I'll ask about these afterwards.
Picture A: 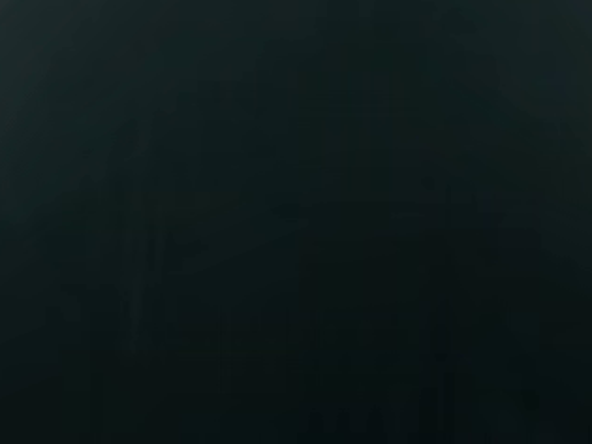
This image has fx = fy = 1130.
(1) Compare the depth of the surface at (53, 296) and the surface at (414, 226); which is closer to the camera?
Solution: The surface at (414, 226)
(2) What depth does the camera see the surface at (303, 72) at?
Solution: 463 mm
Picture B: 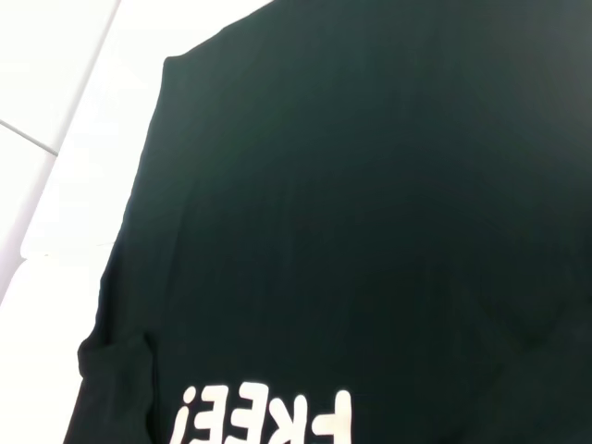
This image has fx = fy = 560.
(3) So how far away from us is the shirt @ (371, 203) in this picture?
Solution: 431 mm
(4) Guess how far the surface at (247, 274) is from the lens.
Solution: 482 mm
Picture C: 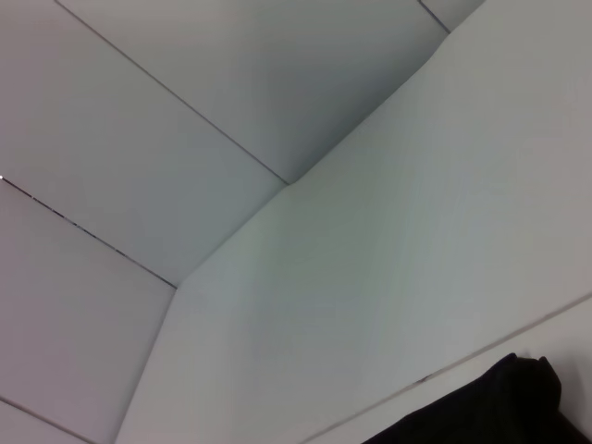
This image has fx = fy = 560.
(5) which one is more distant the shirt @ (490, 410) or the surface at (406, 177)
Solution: The surface at (406, 177)
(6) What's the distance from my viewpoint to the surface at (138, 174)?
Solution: 1078 mm
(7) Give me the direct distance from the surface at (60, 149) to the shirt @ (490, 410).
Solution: 927 mm
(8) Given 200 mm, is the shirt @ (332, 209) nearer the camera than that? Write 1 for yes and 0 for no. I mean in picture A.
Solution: 0
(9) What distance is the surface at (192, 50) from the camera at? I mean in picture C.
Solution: 920 mm
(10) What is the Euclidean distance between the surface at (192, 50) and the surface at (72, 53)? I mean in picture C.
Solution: 202 mm
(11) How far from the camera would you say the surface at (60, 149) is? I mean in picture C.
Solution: 1050 mm
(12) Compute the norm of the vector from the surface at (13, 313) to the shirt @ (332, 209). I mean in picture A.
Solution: 166 mm
